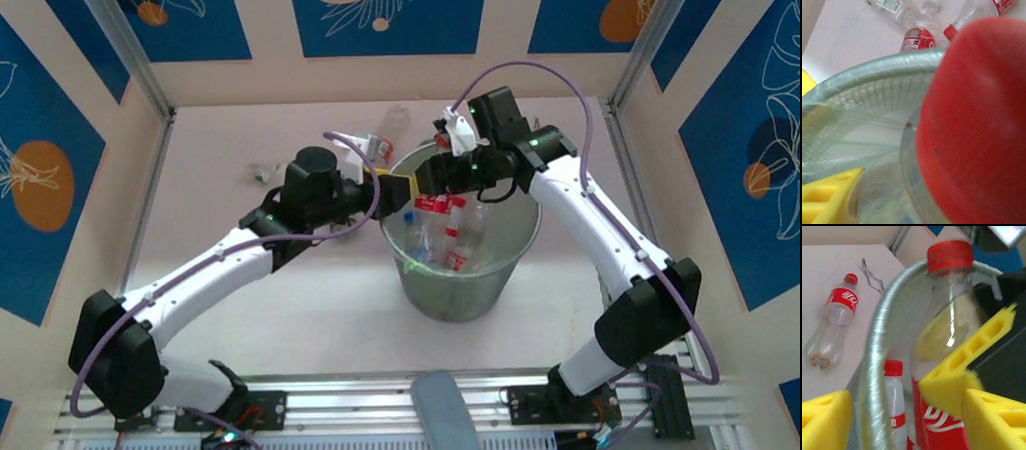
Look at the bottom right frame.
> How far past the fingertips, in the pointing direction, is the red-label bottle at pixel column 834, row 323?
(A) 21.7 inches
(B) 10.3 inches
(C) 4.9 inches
(B)
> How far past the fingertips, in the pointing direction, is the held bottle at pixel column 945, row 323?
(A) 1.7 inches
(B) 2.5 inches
(A)
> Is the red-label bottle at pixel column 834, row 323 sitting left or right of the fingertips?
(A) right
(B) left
(B)
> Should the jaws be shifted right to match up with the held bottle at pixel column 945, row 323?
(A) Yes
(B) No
(A)
